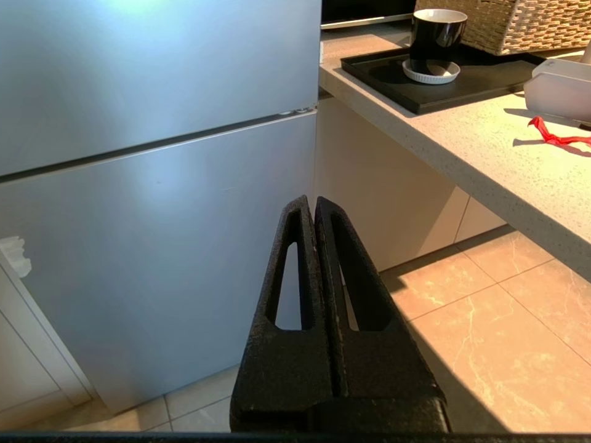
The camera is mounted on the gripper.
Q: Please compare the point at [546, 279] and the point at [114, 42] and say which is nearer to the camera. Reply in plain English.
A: The point at [114, 42] is closer.
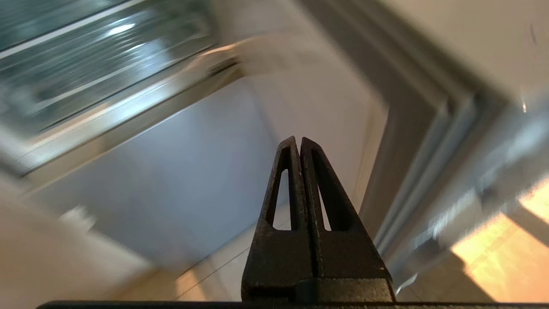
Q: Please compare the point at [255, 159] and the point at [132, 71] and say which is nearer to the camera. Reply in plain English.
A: The point at [132, 71] is closer.
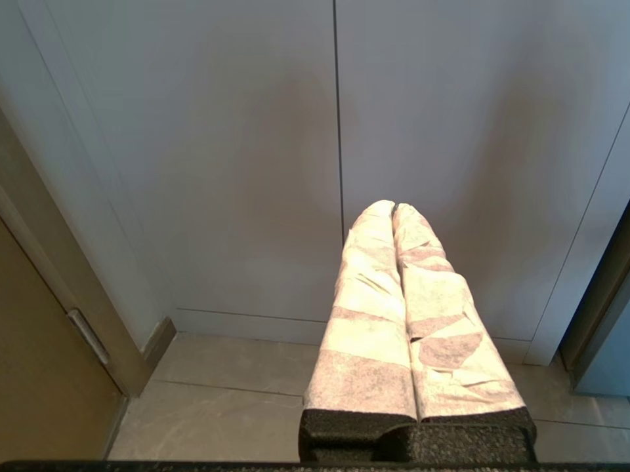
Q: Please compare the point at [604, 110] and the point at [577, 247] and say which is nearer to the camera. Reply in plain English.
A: The point at [604, 110] is closer.
